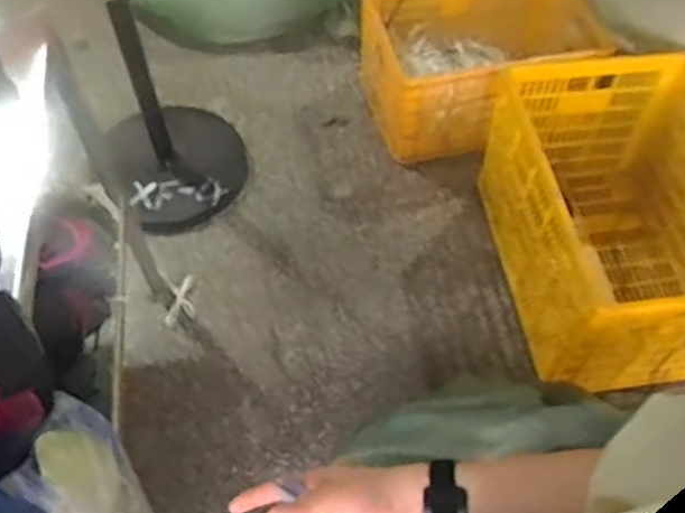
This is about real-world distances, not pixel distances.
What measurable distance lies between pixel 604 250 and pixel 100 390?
120.7 cm

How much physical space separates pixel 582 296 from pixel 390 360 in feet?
1.54

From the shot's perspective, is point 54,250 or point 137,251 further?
point 137,251

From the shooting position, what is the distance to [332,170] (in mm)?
1949

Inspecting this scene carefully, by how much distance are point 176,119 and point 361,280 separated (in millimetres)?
679

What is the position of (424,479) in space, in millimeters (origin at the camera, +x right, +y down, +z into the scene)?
(66, 181, 547)

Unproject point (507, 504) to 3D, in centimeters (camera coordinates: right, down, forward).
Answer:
(12.9, 19.5, 52.4)

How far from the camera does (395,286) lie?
1713 millimetres

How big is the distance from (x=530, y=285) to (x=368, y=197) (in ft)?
1.82

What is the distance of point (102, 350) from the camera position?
1223mm

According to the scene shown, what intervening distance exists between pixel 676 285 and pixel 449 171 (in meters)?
0.68

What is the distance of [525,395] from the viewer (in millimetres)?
1208

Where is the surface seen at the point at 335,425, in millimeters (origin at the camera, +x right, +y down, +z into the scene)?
(-14, 369, 1487)

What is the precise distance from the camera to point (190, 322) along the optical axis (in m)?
1.66

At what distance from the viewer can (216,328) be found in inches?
65.23

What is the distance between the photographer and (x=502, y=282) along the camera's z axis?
171.1 centimetres

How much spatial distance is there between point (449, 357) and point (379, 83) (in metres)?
0.87

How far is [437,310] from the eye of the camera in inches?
64.70

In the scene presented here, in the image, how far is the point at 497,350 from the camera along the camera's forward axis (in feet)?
5.32

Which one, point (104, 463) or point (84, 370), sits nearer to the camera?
point (104, 463)

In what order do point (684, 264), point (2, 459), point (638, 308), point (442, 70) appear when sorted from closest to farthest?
point (2, 459), point (638, 308), point (684, 264), point (442, 70)

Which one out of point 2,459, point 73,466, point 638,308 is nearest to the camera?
point 2,459

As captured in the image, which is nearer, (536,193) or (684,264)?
(536,193)
